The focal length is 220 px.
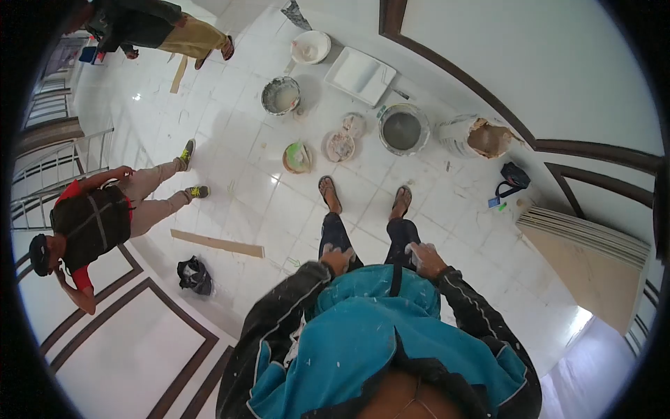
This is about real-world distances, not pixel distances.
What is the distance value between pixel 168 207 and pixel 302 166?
3.121 ft

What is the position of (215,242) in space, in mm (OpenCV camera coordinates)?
(-1062, 264, 1578)

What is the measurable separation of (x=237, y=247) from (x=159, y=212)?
0.692 metres

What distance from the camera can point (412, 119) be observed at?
122.1cm

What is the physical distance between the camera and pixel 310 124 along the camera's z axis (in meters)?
1.270

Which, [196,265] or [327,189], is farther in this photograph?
[196,265]

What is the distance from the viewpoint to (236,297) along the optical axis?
5.479 feet

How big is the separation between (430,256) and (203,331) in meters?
1.764

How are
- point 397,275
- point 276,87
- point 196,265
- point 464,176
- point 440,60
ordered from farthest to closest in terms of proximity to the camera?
point 196,265
point 464,176
point 276,87
point 440,60
point 397,275

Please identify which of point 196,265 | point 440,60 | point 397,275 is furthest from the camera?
point 196,265

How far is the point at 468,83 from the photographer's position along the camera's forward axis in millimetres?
714

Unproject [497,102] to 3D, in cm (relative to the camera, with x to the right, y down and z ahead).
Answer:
(69.2, -48.5, 68.5)

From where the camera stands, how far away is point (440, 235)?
1344 mm

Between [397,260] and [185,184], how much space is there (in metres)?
1.764

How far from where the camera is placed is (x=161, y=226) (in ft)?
5.144

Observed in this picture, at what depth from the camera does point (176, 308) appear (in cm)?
127.4

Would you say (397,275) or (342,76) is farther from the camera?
(342,76)

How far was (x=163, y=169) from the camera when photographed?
107.0 centimetres

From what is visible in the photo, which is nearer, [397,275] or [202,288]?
[397,275]

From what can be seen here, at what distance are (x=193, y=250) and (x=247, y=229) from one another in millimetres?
682

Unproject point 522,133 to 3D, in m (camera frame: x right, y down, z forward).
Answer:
(0.872, -0.375, 0.717)

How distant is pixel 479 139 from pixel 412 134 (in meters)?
0.484

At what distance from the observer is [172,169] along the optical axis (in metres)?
1.184
